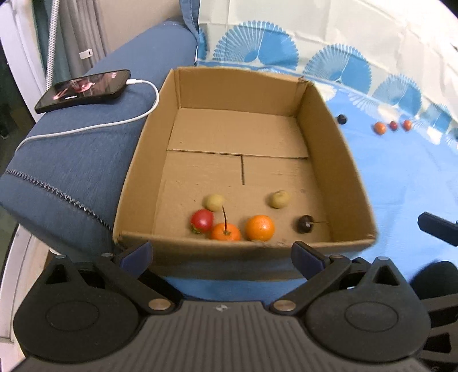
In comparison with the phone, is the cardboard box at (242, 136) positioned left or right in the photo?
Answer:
right
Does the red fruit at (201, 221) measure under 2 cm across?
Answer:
no
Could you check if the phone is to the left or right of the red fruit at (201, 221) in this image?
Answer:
left
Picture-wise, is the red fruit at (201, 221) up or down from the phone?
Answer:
down
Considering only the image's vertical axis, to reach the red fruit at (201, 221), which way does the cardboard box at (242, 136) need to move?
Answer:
down
